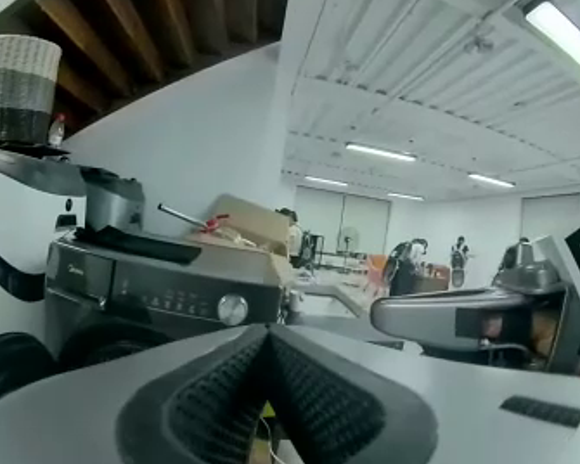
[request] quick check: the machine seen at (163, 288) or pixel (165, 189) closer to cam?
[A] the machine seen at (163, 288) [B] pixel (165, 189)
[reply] A
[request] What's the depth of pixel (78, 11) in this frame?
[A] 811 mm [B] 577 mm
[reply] A
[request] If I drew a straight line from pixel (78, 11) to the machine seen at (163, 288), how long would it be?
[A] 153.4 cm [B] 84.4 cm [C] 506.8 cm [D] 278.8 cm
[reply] A
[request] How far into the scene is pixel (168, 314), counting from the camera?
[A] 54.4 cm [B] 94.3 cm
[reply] A
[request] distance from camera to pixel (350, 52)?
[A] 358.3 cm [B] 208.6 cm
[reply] B
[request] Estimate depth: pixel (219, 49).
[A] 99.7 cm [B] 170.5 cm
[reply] B
